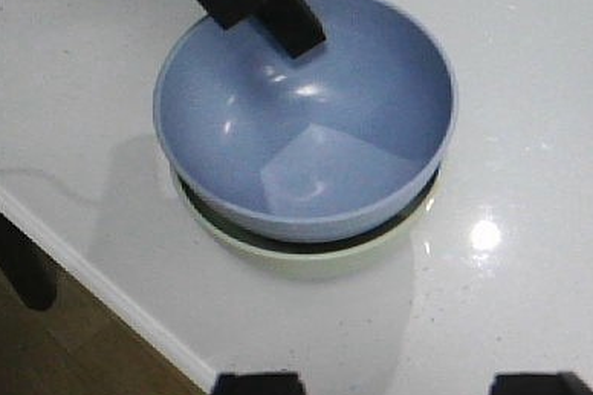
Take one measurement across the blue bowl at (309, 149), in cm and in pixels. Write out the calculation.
Real size ≈ 13.4 cm
Edge pixels: (169, 162), (451, 72)
Size in the image = √((451 - 169)² + (162 - 72)²) = 296 px
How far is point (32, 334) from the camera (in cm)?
119.2
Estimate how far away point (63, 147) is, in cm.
43.3
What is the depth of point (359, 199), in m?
0.391
